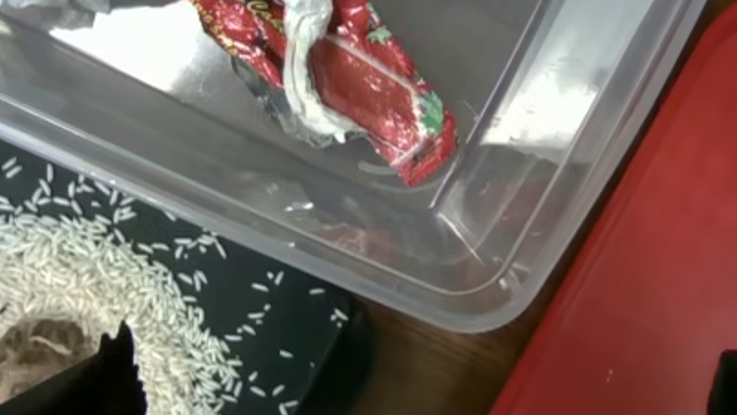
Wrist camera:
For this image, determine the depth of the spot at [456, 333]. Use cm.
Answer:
around 26.8 centimetres
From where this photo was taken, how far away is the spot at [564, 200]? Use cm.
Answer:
around 15.2 centimetres
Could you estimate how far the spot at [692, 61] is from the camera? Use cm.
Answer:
around 24.2 centimetres
